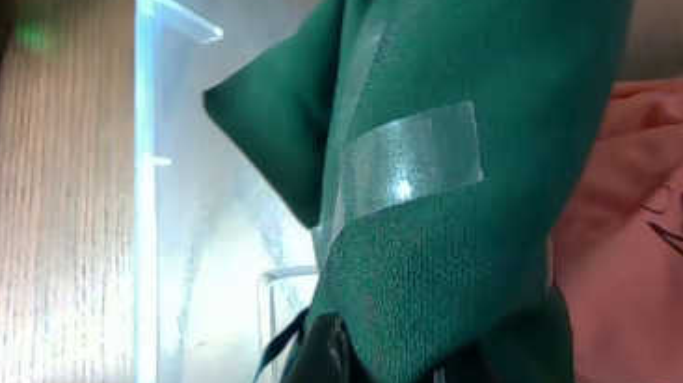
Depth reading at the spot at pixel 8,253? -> 33.7 cm
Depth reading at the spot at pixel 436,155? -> 8.6 cm
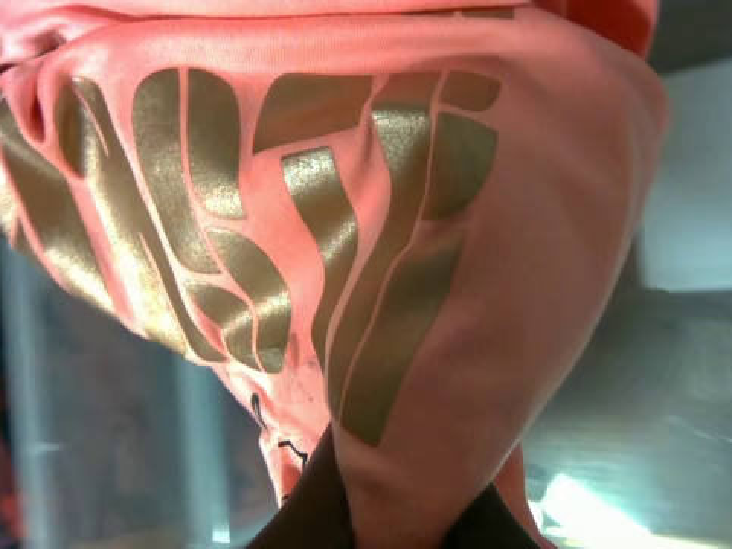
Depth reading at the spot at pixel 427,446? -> 6.6 cm
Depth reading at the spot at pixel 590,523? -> 17.6 cm
